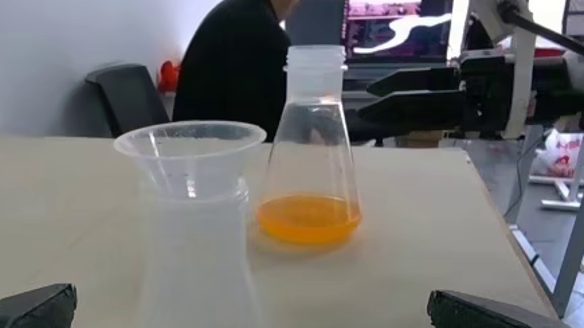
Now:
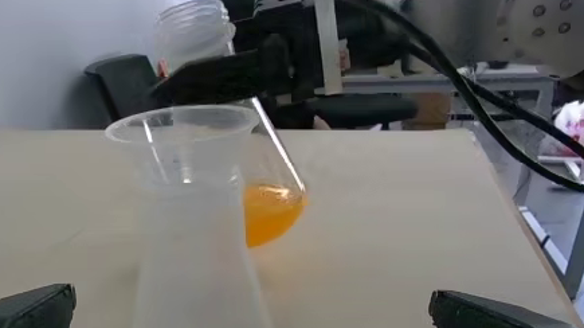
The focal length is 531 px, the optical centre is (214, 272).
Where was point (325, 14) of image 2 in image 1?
moved
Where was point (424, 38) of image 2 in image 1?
moved
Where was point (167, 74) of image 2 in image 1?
moved
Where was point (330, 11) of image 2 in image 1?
moved
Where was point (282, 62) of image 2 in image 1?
moved
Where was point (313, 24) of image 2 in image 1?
moved
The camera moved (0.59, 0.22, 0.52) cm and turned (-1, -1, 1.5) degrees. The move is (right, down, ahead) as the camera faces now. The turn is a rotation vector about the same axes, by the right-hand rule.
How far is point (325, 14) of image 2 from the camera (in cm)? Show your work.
In image 1: it moved, so can't triangulate
Depth ≈ 27.1 cm
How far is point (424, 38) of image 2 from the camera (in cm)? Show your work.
In image 1: it moved, so can't triangulate
Depth ≈ 27.3 cm
